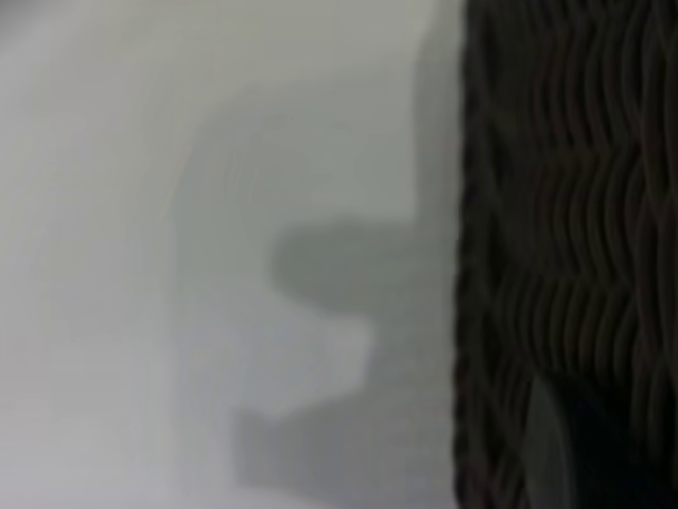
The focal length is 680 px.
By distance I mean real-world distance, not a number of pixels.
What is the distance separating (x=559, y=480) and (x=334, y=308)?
17.4 cm

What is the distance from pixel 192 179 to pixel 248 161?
23mm

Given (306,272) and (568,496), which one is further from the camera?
(306,272)

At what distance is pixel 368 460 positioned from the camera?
25.7cm

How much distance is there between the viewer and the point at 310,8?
0.275 meters

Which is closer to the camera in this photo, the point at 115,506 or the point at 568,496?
the point at 568,496

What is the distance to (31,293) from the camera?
0.276 metres

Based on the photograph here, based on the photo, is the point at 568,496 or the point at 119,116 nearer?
the point at 568,496

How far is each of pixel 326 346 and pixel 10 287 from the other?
0.130m

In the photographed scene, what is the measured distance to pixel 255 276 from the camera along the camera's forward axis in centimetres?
26.8

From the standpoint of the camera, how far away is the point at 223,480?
10.29 inches

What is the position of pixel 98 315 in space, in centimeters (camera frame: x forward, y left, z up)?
(27.2, 9.6, -2.4)

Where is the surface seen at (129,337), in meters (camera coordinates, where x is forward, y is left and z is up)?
(0.270, 0.083, -0.033)

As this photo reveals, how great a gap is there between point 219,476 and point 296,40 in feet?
0.571

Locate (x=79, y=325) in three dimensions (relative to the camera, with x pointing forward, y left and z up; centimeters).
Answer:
(27.3, 10.3, -2.8)

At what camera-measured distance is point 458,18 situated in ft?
0.887

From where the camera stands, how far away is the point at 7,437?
271 mm

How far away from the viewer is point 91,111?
0.919ft

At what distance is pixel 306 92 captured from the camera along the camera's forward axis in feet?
0.890

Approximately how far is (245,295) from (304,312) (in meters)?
0.024

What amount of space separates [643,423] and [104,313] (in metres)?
0.217
